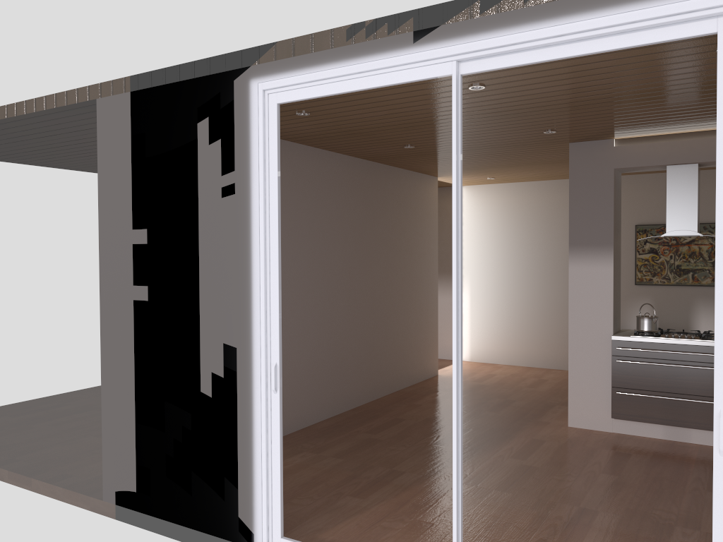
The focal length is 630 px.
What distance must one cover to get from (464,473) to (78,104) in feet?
12.6

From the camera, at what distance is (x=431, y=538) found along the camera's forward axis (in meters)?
3.65

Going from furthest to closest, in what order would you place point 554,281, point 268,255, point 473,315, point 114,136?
point 473,315 → point 554,281 → point 114,136 → point 268,255

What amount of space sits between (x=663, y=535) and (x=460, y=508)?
157 centimetres

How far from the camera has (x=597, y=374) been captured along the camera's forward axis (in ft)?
19.1

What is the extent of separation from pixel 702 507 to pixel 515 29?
332 cm

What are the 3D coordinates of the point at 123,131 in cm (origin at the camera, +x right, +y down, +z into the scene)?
(-153, -90, 403)

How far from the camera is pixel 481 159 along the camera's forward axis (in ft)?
22.6

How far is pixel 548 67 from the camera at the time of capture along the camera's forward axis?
138 inches

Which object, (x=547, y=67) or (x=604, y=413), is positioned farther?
(x=604, y=413)

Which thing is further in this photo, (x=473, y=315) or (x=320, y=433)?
(x=473, y=315)

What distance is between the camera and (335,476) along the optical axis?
4685 mm

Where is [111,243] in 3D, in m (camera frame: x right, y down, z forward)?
(-1.64, -0.18, 4.12)

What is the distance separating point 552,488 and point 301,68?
10.8ft

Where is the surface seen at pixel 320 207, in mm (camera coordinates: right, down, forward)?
(-408, -624, 6178)

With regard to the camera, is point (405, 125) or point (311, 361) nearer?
point (405, 125)

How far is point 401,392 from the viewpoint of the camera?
7490 mm

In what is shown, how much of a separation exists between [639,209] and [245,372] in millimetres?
6617

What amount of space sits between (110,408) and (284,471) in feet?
4.58

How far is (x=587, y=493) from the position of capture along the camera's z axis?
4318 millimetres

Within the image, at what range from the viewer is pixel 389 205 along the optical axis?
7.37 m

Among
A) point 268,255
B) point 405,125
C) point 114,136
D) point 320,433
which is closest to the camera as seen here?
point 268,255

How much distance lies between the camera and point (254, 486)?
352cm
